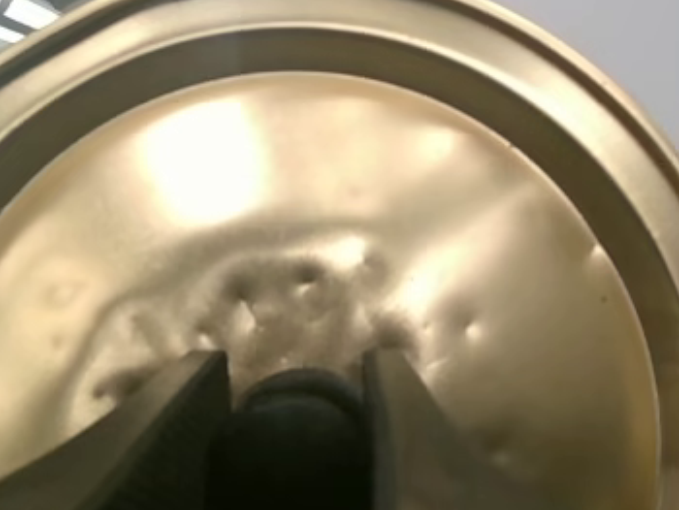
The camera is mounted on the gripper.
Report the depth value at the point at 297,429. Report lengths in m. Return JSON.
Answer:
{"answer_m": 0.12}
Of the point at 311,495 and the point at 449,336, which one is farther from the camera? Return JSON.
Answer:
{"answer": "point at 449,336"}
Measure the straight-line distance from the point at 621,431 to the point at 311,495. Report lengths in m. Return JSON.
Answer:
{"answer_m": 0.06}
i need the depth for the point at 435,289
Report lengths in m. Return JSON.
Answer:
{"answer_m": 0.14}
Checking: how far is the point at 435,289 from the point at 449,336, in m? Return JSON.
Answer:
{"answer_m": 0.01}
what is distance between the point at 639,497 and the point at 297,429
Report lengths in m. Return JSON.
Answer:
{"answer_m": 0.07}
what depth is the point at 621,431 at
Report lengths in m. Return JSON.
Answer:
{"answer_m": 0.14}
Estimate the distance between the camera and the point at 639,497. Report lengths in m. Return JSON.
Answer:
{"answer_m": 0.14}
